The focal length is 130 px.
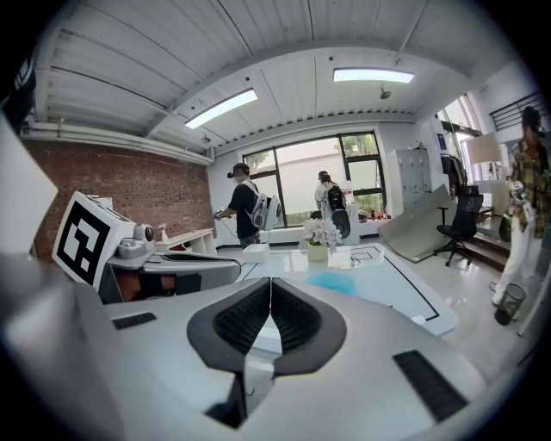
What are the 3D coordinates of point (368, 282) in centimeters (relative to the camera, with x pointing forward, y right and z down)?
(35.4, 32.2, 22.6)

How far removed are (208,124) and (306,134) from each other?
214.8 centimetres

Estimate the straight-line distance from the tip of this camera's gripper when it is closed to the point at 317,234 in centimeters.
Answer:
49.0

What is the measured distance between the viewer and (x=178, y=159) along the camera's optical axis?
2.60 m

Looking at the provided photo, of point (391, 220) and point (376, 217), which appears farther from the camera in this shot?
point (376, 217)

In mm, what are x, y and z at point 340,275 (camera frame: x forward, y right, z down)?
(364, 214, 187)

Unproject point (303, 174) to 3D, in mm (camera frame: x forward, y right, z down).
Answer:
(3136, 771, -1049)

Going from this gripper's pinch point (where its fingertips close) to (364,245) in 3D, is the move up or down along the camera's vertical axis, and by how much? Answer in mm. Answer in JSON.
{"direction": "down", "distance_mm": 115}

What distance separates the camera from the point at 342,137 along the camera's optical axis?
2.73 meters

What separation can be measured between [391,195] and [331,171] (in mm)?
1525

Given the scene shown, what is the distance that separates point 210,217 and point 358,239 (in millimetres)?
3779

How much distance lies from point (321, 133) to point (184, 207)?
370.4 centimetres

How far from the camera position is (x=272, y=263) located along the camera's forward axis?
2.122ft

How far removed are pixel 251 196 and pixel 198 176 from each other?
107.86 inches

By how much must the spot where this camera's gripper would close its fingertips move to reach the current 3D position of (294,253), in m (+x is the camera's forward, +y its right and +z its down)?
(0.631, 0.136, 0.166)

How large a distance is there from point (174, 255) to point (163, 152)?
3098 millimetres

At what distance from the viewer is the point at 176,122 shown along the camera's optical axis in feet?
5.86

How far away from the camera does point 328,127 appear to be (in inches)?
99.93

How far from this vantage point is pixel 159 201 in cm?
214.7

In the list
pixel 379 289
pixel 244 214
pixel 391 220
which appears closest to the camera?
pixel 379 289

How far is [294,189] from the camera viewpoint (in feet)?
10.62

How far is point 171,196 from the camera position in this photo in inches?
95.58

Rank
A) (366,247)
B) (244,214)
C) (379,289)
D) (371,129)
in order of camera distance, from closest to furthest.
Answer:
(379,289) → (366,247) → (244,214) → (371,129)

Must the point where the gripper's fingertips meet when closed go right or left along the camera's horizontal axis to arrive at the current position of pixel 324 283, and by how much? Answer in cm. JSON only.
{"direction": "right", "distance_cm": 15.4}

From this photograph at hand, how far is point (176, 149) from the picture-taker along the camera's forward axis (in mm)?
2156

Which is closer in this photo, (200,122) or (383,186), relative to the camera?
(200,122)

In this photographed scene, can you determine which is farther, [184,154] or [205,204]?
[205,204]
